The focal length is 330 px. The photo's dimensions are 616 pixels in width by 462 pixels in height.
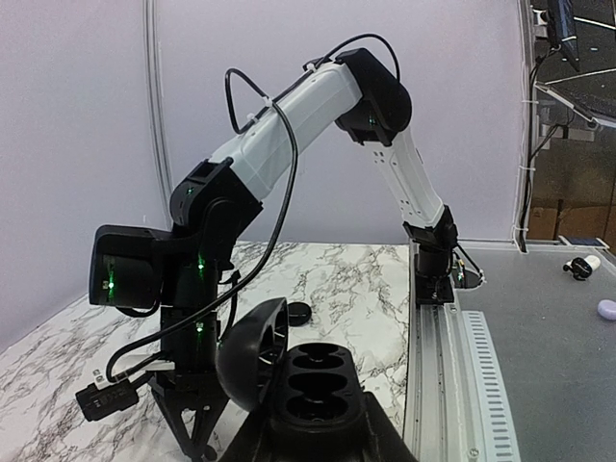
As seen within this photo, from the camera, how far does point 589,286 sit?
0.494 m

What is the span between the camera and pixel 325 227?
86.7 centimetres

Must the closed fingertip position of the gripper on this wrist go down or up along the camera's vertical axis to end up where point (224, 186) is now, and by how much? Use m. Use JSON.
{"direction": "up", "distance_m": 0.097}

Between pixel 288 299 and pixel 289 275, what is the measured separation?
0.098m

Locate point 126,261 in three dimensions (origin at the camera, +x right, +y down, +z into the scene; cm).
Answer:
(-15.4, 1.9, 23.7)

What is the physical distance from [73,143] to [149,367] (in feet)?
2.178

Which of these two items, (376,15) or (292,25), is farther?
(292,25)

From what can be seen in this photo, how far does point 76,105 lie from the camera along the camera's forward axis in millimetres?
598

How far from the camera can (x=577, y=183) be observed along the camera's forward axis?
196.3 cm

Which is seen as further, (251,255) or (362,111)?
(251,255)

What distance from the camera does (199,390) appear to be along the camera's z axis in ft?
0.811

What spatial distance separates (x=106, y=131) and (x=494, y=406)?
0.981 metres

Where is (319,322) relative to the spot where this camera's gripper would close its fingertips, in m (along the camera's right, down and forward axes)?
(0.007, 0.082, 0.411)

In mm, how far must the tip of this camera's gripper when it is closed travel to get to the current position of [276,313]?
33

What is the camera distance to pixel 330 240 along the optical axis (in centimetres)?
87.7

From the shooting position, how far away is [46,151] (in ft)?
1.763

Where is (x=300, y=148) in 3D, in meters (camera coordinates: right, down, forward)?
(-0.013, -0.089, 0.318)

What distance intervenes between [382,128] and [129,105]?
76.9 cm

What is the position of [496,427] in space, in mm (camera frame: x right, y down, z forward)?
(201, 210, 278)

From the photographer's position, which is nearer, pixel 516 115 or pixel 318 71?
pixel 318 71

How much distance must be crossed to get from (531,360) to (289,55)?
0.820 metres

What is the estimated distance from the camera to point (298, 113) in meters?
0.304

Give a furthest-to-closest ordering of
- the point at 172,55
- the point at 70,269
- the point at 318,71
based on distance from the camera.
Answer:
the point at 172,55, the point at 70,269, the point at 318,71

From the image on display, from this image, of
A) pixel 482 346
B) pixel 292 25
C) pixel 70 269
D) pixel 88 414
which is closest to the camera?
pixel 88 414

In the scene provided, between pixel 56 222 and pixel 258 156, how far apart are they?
61.5cm

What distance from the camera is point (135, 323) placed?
1.704 ft

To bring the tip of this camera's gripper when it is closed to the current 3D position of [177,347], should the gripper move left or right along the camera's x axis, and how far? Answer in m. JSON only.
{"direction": "left", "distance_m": 0.122}
